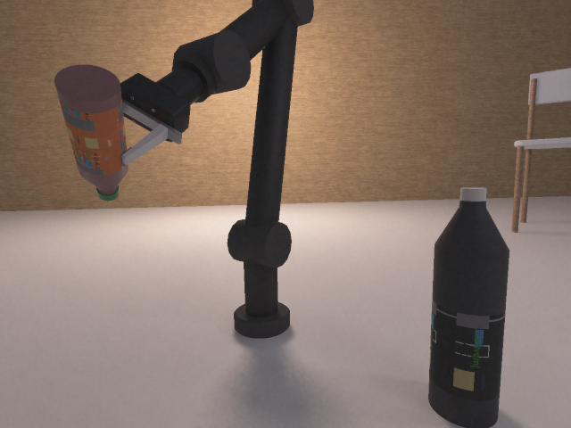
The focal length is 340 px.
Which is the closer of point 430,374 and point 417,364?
point 430,374

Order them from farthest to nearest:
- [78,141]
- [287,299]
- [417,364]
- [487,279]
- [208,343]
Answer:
[287,299], [208,343], [417,364], [487,279], [78,141]

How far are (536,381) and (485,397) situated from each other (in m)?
0.175

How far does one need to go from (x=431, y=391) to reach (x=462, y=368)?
74 mm

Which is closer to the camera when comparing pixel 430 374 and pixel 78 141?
pixel 78 141

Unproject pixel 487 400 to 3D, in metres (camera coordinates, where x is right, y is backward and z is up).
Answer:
(0.260, -0.433, -0.241)

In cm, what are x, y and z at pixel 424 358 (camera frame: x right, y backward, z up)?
(24.8, -60.0, -25.9)

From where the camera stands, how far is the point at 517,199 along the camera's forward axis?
1.684 metres

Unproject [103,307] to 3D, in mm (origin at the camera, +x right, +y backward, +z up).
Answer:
(-467, -859, -238)

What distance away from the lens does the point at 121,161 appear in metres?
0.435

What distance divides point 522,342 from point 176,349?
667mm

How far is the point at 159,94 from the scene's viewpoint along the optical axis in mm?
477

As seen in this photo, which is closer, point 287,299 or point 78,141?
point 78,141

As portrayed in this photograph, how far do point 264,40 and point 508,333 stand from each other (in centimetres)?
76.4

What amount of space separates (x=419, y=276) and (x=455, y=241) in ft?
2.203

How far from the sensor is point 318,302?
0.861 m

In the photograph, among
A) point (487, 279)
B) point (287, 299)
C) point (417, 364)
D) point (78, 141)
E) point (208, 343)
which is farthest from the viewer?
point (287, 299)

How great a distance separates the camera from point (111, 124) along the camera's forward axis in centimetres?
37.7

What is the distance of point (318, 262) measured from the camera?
1229 millimetres

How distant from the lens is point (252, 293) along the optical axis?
2.290 ft

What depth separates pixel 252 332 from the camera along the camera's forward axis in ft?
2.228

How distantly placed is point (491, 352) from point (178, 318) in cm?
62.6

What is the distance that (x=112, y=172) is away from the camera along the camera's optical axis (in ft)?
1.431
